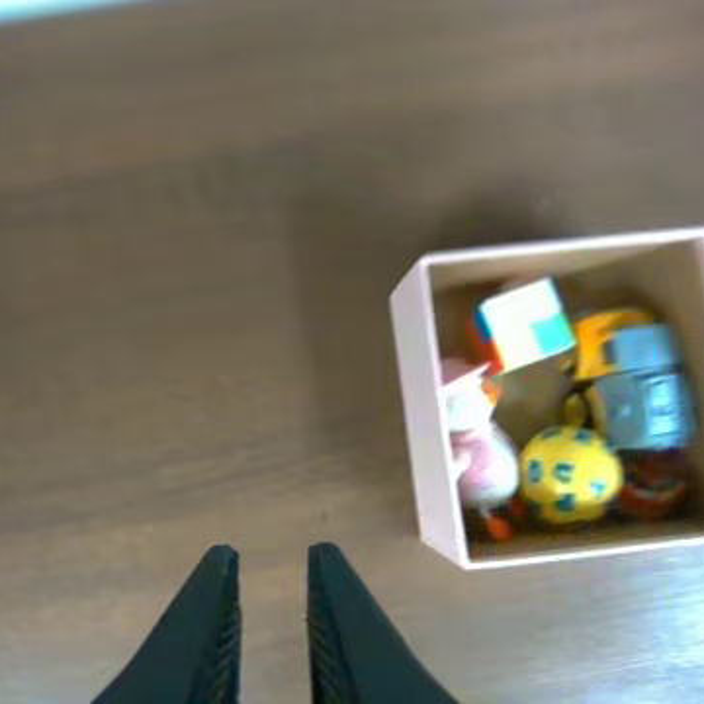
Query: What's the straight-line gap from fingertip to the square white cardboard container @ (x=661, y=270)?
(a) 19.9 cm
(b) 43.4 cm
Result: b
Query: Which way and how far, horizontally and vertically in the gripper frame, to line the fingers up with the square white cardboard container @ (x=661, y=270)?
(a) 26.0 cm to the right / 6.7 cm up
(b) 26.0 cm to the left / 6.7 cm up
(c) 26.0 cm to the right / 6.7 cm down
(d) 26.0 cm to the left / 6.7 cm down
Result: c
